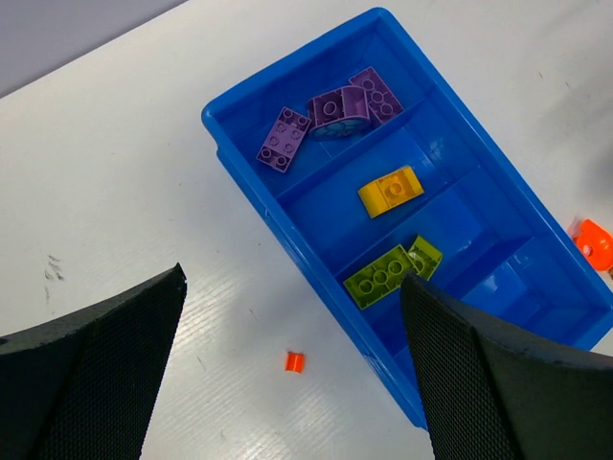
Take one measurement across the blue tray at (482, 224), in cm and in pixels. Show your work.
Physical span ≈ 20.5 cm
Edge pixels: (314, 288), (500, 151)
Span in pixels = √((500 - 314)² + (288 - 151)²) = 231 px
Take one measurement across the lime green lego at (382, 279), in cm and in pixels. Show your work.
Physical span ≈ 3.2 cm
Edge pixels: (371, 263), (391, 292)
Span in pixels = √((391 - 371)² + (292 - 263)²) = 35 px
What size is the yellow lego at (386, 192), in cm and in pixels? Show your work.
Physical span ≈ 5.9 cm
Edge pixels: (364, 203), (417, 178)
Span in pixels = √((417 - 364)² + (203 - 178)²) = 59 px
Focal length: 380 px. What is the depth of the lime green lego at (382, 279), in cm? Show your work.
Depth = focal length × physical span / span in pixels = 380 × 3.2 / 35 = 34.7 cm
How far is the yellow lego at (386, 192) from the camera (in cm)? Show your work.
Depth = focal length × physical span / span in pixels = 380 × 5.9 / 59 = 38.0 cm
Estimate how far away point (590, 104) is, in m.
0.452
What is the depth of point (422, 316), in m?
0.120
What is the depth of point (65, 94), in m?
0.372
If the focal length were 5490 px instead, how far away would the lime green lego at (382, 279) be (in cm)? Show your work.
Depth = focal length × physical span / span in pixels = 5490 × 3.2 / 35 = 501.9 cm
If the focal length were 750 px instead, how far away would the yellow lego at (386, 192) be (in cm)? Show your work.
Depth = focal length × physical span / span in pixels = 750 × 5.9 / 59 = 75.0 cm
